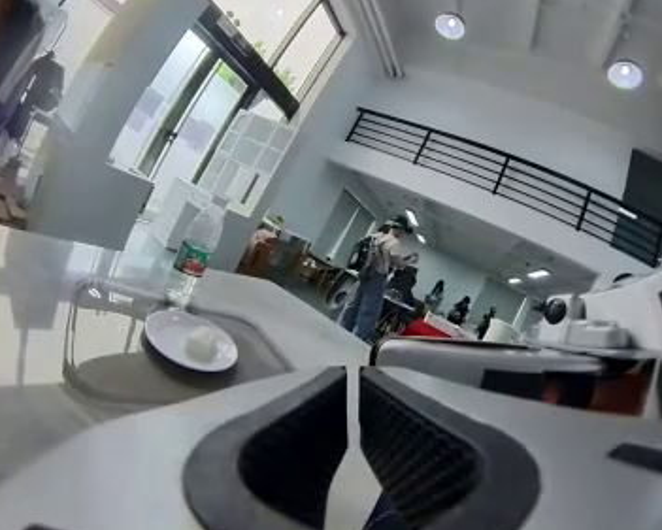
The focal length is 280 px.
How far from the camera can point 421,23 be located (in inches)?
167.99

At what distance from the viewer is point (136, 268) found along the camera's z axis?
559mm

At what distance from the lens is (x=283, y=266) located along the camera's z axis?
4.955 metres

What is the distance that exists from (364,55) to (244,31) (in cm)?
254.1

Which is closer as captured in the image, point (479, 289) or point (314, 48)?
point (314, 48)

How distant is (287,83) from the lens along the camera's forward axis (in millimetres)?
3967

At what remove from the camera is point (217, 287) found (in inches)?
28.81

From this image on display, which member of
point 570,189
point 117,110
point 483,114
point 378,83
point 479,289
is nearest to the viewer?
point 117,110

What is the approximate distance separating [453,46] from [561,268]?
4897 mm

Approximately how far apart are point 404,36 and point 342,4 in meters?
2.119

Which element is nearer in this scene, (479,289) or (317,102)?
(317,102)

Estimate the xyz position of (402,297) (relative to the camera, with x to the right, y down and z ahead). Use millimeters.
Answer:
(881, 408, 3459)

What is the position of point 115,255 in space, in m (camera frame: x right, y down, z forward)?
(-0.475, -0.008, 0.552)

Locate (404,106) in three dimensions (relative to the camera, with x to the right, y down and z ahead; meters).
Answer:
(1.398, -3.015, 4.762)

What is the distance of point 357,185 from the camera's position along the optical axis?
19.876 ft

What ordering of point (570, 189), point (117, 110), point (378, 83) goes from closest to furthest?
point (117, 110) < point (570, 189) < point (378, 83)

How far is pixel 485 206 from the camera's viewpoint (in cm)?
389.2

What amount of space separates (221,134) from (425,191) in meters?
3.191

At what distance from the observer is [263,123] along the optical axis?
302.7 centimetres

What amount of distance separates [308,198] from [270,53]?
258.7 cm

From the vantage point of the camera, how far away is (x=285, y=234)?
4615 millimetres

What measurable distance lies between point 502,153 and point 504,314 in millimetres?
3909

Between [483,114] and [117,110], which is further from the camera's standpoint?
[483,114]
